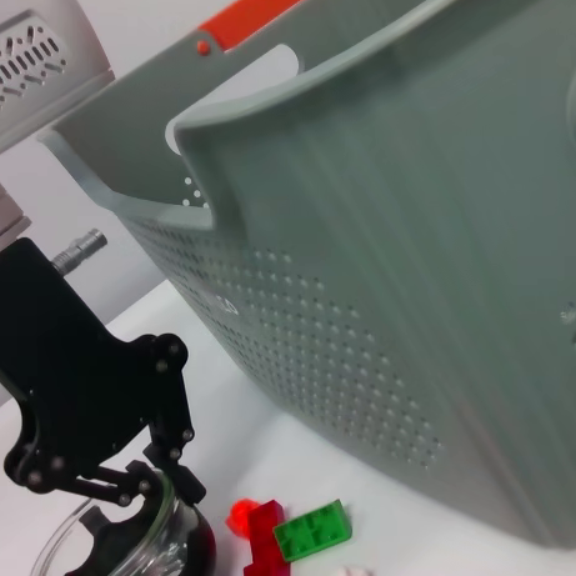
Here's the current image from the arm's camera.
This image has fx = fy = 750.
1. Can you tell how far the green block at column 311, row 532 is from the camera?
The depth of the green block at column 311, row 532 is 33.9 cm.
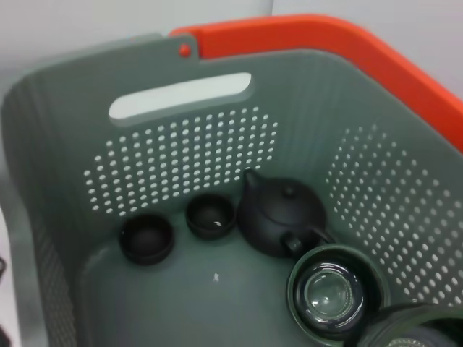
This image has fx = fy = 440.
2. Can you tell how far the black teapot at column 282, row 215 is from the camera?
The depth of the black teapot at column 282, row 215 is 36.9 cm.
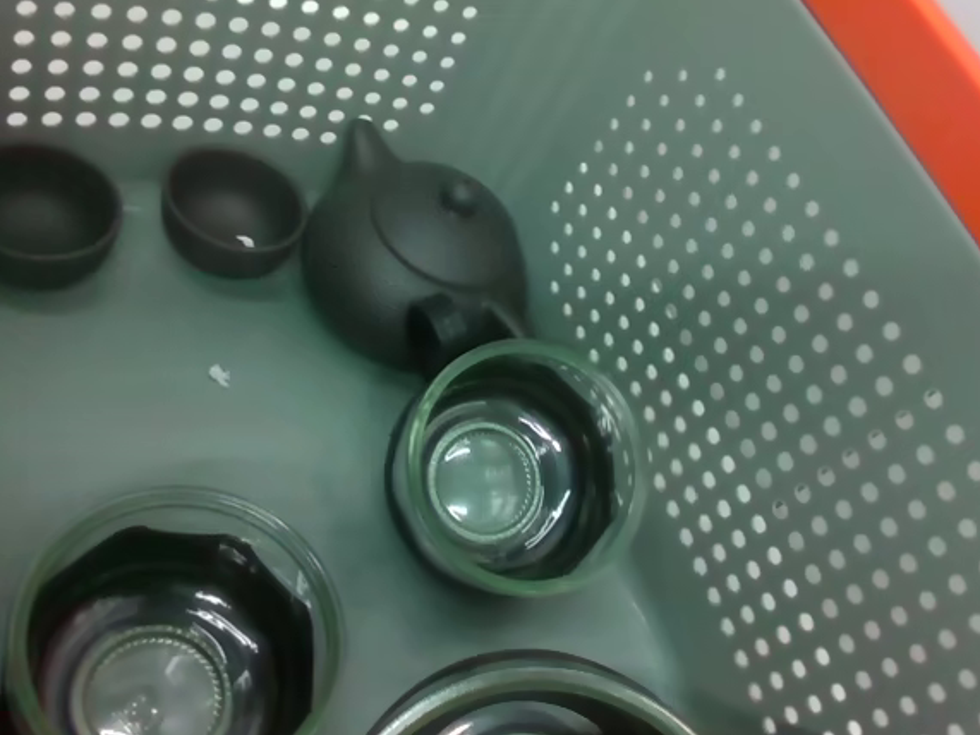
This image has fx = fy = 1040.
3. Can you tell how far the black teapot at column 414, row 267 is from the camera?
The depth of the black teapot at column 414, row 267 is 33.1 cm.
